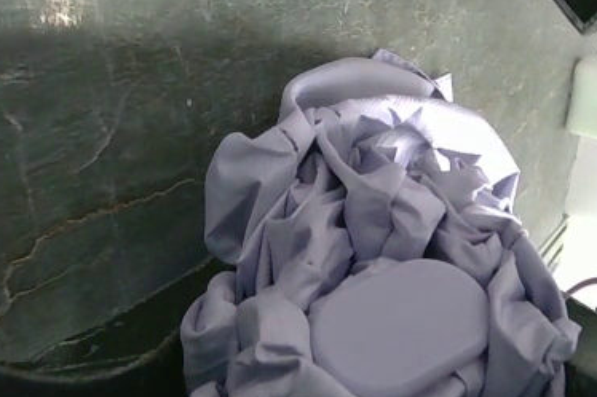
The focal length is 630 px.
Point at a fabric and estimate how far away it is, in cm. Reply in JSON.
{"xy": [372, 174], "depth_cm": 10.2}
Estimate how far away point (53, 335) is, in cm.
12.5
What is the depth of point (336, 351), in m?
0.08
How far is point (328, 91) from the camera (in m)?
0.13
